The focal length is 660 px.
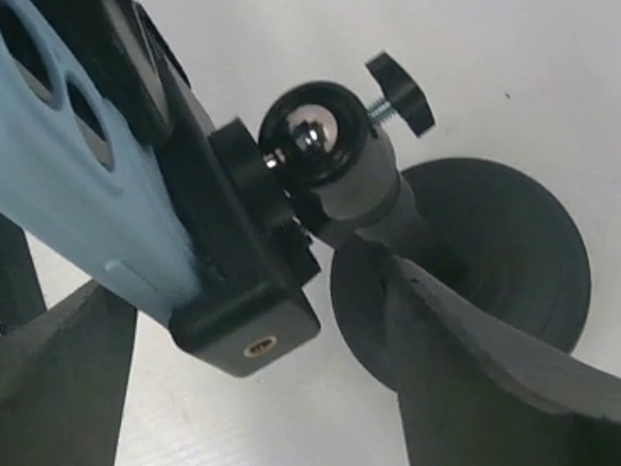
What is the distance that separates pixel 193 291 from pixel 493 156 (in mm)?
237

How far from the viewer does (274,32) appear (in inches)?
14.06

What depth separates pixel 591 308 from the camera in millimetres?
314

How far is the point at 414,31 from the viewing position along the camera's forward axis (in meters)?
0.35

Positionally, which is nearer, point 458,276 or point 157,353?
point 458,276

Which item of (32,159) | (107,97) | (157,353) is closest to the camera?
(32,159)

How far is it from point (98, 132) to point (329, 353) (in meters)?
0.23

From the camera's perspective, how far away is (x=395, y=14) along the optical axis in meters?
0.35

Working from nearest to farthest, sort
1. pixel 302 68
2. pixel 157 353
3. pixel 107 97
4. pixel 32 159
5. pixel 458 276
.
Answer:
1. pixel 32 159
2. pixel 107 97
3. pixel 458 276
4. pixel 157 353
5. pixel 302 68

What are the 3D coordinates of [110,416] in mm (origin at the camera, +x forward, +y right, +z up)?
(128, -39, -36)

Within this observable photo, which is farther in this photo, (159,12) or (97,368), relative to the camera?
(159,12)

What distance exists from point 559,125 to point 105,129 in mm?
278

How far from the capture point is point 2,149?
0.249 ft

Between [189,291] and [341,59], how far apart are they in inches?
9.72

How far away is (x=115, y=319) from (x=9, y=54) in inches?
2.63

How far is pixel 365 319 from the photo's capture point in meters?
0.29

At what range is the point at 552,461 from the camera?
0.07 m

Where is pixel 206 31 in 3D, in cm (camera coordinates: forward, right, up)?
(36.1, -5.8, 11.3)

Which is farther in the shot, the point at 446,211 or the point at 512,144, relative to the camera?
the point at 512,144

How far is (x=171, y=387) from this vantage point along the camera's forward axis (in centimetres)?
32.5

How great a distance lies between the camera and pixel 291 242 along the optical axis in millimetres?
151

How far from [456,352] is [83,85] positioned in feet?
0.23

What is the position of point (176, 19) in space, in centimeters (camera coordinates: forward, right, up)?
(36.5, -7.6, 12.2)
